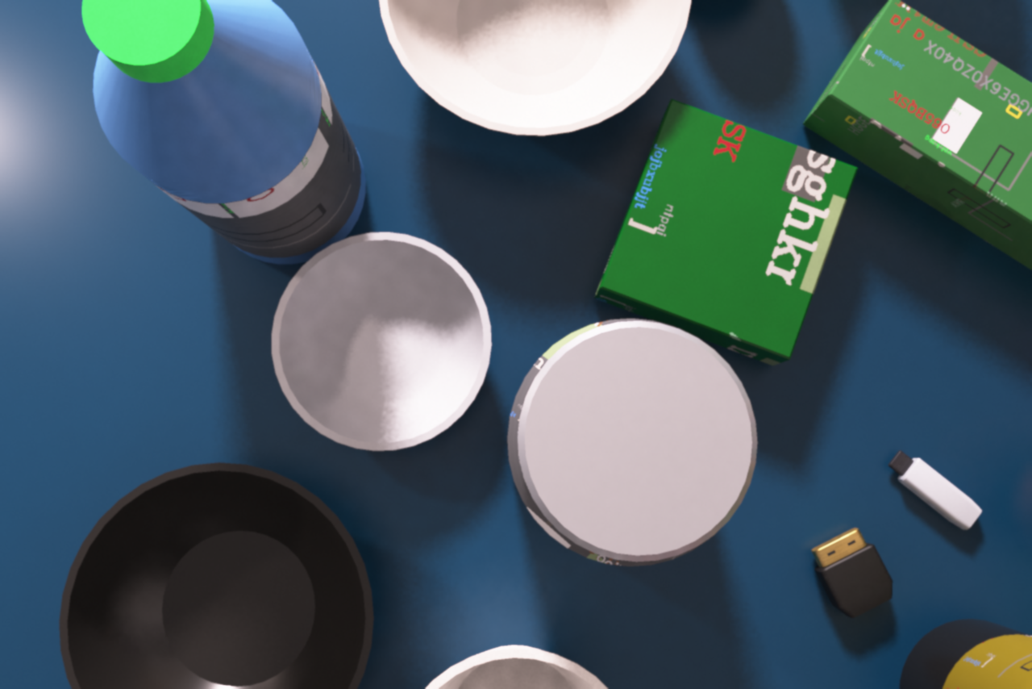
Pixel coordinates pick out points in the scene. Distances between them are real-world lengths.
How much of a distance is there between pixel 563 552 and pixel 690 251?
131mm

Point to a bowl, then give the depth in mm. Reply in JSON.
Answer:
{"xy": [380, 341], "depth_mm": 442}

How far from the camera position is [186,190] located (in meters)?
0.33

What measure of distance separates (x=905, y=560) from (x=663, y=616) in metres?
0.10

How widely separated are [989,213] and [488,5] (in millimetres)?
222

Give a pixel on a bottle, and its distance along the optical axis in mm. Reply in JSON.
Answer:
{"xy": [227, 120], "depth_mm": 307}

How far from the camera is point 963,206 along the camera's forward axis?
435 millimetres

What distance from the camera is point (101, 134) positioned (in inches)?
17.88

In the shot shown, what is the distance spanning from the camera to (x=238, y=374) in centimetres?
44.4

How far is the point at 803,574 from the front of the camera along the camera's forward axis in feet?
1.43

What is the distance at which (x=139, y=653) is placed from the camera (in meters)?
0.42

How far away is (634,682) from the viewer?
432mm

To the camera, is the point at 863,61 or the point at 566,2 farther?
the point at 566,2

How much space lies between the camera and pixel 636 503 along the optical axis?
31.5 cm

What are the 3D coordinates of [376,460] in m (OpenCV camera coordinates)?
(-0.057, 0.047, 0.440)

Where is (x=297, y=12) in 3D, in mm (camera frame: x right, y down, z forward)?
(-94, -142, 460)

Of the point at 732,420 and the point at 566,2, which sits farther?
the point at 566,2

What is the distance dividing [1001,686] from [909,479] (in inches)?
3.79

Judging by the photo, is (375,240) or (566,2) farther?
(566,2)
